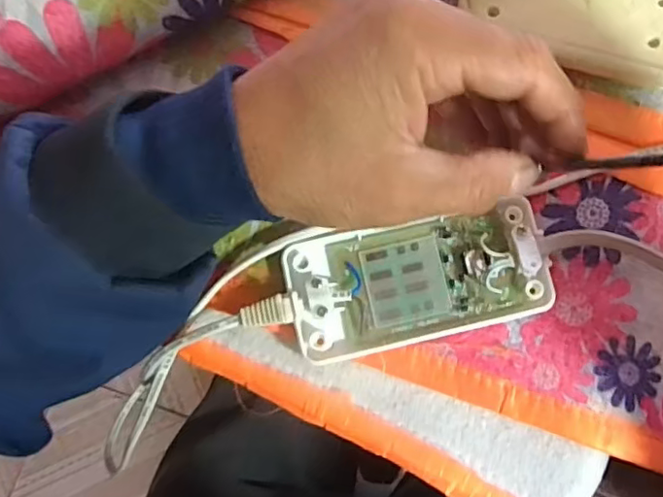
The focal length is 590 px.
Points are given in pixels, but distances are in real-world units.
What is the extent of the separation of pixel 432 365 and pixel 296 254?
8.5cm

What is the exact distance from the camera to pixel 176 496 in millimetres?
538

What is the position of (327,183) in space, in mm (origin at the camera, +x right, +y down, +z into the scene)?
(0, -21, 202)

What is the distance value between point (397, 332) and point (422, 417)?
0.143ft

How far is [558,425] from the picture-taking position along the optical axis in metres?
0.260

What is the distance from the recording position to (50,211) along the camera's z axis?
0.214 metres

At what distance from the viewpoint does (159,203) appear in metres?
0.215

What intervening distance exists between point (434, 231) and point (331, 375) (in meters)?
0.087

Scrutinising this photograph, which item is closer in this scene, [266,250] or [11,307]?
[11,307]

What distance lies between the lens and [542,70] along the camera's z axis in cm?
19.0

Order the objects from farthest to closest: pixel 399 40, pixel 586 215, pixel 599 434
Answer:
pixel 586 215 > pixel 599 434 > pixel 399 40

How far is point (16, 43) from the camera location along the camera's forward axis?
29.5 cm

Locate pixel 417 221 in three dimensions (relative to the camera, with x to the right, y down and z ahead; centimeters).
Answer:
(4.5, -1.3, 28.9)

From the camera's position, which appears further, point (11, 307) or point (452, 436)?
point (452, 436)

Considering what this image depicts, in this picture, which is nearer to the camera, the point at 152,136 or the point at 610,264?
the point at 152,136

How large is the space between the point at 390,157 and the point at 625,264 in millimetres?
152

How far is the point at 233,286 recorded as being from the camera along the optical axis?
29.9 cm

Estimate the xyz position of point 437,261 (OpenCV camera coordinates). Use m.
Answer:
(0.054, 0.007, 0.283)

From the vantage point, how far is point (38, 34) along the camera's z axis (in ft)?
0.967

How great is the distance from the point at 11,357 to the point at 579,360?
0.793 ft

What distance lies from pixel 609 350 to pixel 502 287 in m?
0.060

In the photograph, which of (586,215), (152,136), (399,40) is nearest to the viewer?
(399,40)

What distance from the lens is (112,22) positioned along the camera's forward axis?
0.982 feet
